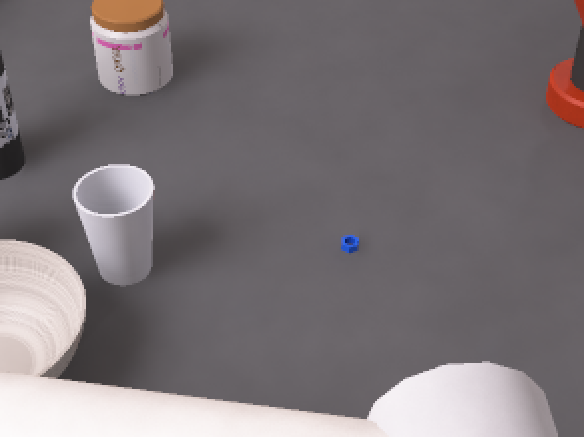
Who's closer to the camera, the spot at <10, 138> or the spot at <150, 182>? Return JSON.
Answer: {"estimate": "spot at <150, 182>"}
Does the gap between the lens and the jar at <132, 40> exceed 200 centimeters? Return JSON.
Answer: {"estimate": false}
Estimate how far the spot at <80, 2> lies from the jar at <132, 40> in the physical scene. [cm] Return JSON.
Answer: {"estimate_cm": 25.3}
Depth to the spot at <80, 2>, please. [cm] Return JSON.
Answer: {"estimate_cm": 128.0}
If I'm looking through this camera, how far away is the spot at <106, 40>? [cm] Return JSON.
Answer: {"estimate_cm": 107.2}
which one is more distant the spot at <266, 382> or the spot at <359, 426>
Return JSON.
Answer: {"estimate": "spot at <266, 382>"}
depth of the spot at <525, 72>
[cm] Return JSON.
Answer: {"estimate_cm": 116.4}
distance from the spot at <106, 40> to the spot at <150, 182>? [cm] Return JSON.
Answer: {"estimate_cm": 28.1}
